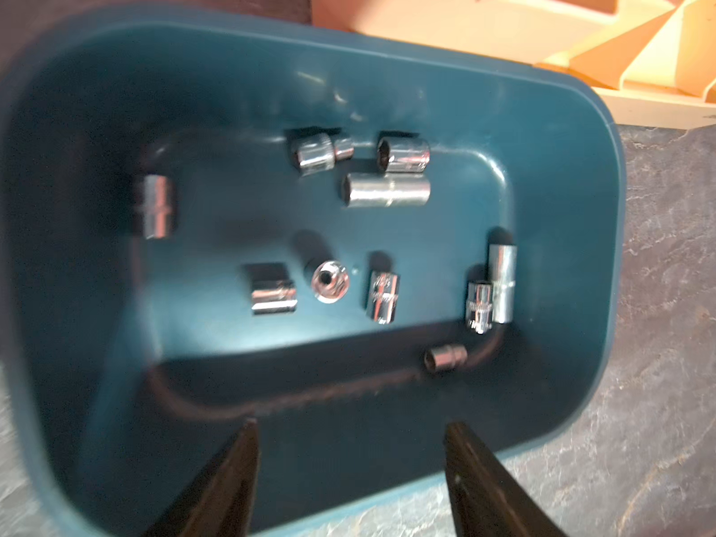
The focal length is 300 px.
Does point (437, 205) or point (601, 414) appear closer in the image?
point (437, 205)

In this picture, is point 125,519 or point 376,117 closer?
point 125,519

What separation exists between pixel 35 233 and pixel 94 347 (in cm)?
4.4

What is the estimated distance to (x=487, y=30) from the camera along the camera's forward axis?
0.100 meters

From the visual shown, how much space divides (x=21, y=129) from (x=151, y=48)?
39 millimetres

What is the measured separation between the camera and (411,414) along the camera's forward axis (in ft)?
0.558

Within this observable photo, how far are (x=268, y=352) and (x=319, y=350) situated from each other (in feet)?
0.095

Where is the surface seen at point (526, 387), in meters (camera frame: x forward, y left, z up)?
(0.182, -0.100, -0.066)

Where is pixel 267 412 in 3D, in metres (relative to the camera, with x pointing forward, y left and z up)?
(0.166, 0.050, -0.075)

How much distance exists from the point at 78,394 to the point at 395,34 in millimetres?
157

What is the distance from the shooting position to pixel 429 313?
19.9cm

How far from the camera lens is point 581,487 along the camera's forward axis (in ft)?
0.930

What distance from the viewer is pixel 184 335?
0.493ft

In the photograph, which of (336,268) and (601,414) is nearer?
(336,268)

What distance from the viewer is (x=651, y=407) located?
0.307 meters

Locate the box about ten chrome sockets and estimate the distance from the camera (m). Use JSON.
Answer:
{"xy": [388, 191], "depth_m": 0.165}

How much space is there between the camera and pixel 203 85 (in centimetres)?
10.8

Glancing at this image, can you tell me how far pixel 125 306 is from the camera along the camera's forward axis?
132 mm
